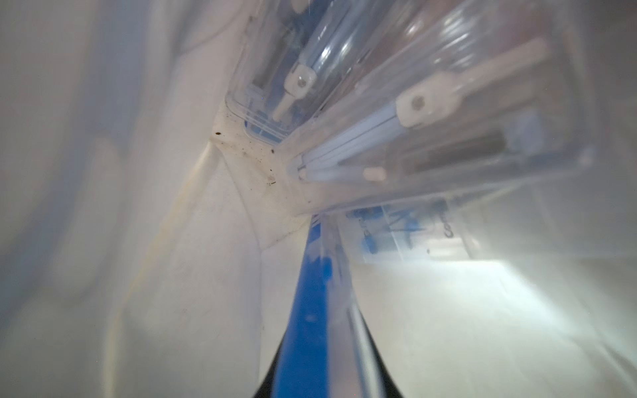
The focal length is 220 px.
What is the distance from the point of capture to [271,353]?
17.1 centimetres

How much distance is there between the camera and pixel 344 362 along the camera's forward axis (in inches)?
2.38

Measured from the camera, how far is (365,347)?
2.83 inches

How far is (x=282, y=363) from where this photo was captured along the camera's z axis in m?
0.056

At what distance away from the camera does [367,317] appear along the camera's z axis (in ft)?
0.560
